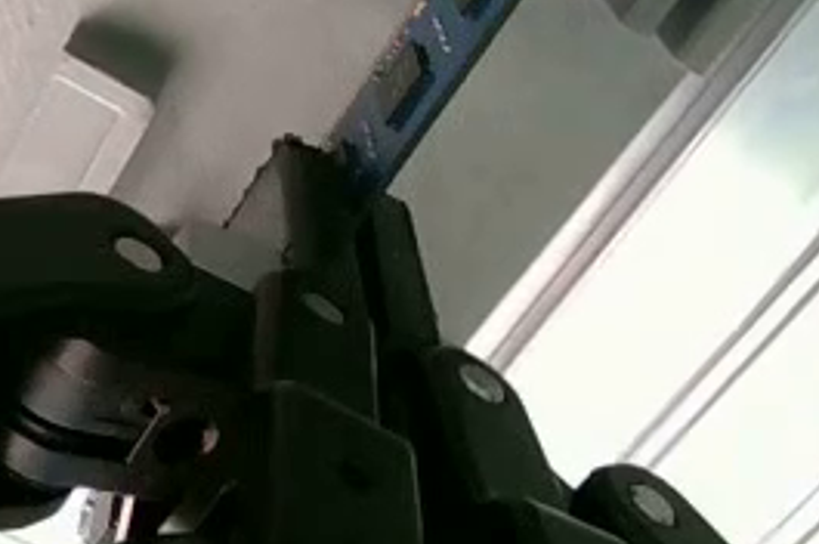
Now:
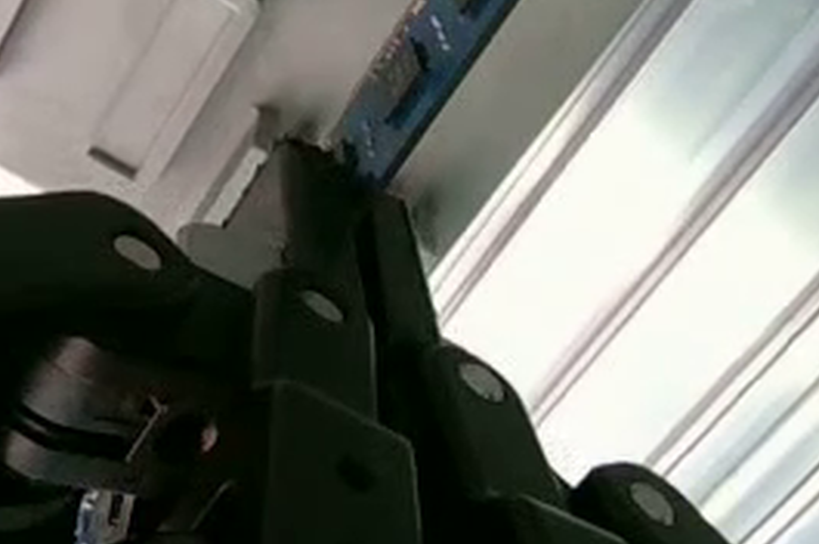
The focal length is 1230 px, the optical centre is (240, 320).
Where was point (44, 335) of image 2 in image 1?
on the gripper
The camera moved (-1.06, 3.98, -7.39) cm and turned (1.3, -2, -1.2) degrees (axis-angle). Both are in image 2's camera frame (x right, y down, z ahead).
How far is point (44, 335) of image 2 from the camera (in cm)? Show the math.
Match in image 1: it moves with the camera, so can't triangulate
Depth ≈ 10.7 cm
